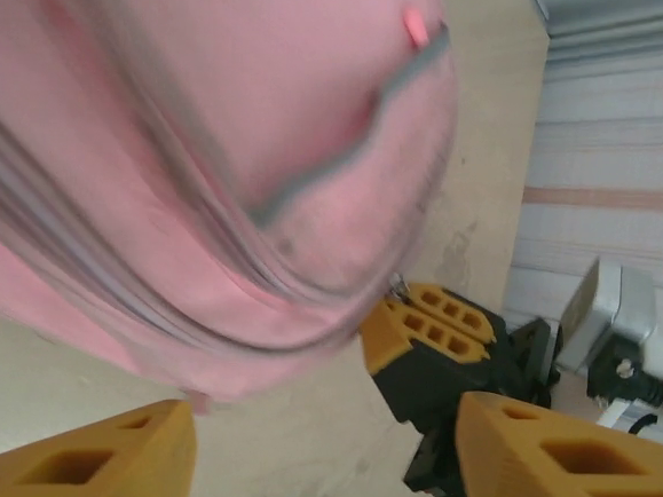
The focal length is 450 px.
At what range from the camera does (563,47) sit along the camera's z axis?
728 mm

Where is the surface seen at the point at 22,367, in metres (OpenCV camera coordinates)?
(-0.140, 0.054, 0.197)

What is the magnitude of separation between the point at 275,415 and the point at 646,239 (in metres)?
0.581

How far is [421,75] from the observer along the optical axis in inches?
9.54

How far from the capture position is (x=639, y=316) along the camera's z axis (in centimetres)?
16.0

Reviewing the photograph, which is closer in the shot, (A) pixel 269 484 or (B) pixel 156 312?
(B) pixel 156 312

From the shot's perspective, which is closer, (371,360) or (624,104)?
(371,360)

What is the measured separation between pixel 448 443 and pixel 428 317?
2.20 inches

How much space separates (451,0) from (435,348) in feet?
1.269

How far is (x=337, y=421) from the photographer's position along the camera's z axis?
0.388 metres

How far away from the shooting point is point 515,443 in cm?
7.0

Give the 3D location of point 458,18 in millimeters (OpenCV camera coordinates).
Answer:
(130, -235, 463)

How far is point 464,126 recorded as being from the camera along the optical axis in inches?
19.91

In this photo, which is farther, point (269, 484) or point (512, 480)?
point (269, 484)

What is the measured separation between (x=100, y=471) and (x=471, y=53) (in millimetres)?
529

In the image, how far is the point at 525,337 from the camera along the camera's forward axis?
0.229 m

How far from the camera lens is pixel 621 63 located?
0.676 metres
